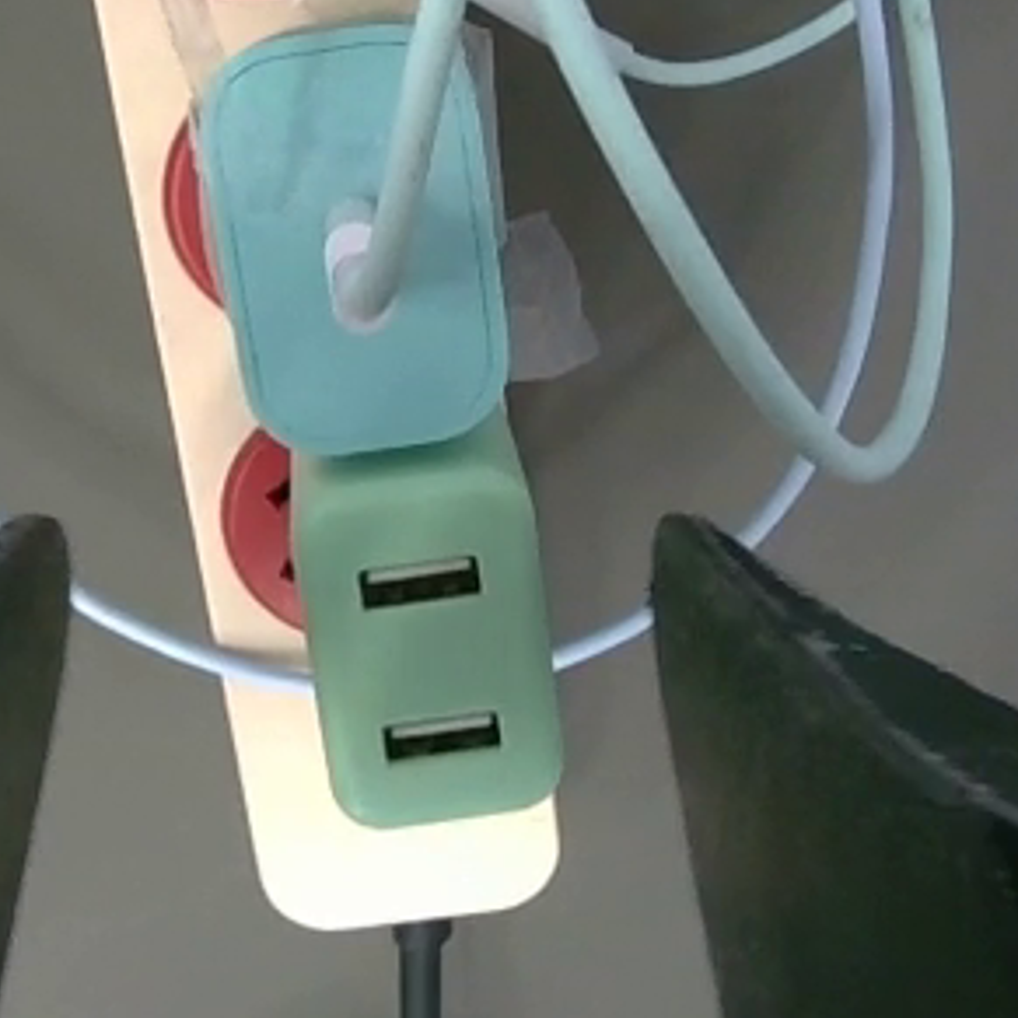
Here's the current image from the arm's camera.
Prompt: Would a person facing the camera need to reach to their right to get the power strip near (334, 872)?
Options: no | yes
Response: yes

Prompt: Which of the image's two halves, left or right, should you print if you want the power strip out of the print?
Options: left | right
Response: right

